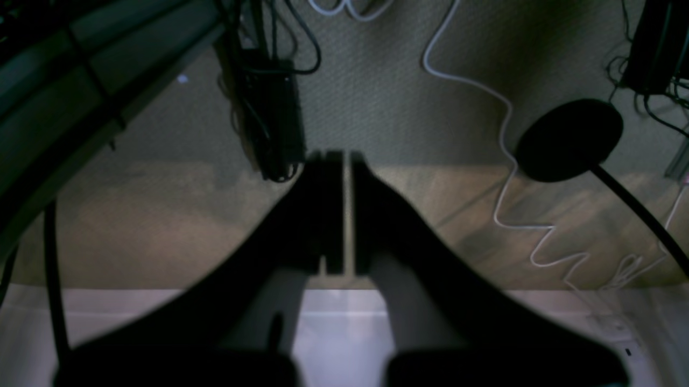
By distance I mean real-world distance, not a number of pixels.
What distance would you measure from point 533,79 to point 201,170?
0.405 m

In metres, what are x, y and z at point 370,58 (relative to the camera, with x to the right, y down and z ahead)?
(0.027, -0.141, 0.306)

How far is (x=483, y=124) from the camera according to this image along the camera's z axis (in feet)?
1.175

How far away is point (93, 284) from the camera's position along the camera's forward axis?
1.740 feet

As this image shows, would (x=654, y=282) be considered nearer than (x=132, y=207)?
No

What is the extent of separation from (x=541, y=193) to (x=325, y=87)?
35.0 cm

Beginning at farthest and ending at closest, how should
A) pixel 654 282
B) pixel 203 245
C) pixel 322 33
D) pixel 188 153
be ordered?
pixel 654 282 > pixel 203 245 > pixel 188 153 > pixel 322 33

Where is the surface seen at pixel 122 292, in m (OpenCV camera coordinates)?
(-0.402, 0.179, 0.531)

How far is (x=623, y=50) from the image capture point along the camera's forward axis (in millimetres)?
307

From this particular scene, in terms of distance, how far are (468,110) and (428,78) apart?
0.217ft

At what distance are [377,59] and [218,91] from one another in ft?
0.559

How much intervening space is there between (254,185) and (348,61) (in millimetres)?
196

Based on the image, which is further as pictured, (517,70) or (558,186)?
(558,186)

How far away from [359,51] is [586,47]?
0.775 feet

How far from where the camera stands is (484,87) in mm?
328

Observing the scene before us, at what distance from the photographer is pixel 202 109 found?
1.054 ft

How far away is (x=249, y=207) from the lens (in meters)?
0.415

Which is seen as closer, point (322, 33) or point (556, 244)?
point (322, 33)

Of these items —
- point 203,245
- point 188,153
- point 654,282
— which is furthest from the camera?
point 654,282

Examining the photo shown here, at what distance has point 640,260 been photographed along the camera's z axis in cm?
55.1

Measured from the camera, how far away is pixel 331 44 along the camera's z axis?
0.295 m

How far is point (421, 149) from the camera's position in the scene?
0.379m

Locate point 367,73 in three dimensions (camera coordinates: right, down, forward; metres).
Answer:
(0.025, -0.129, 0.315)
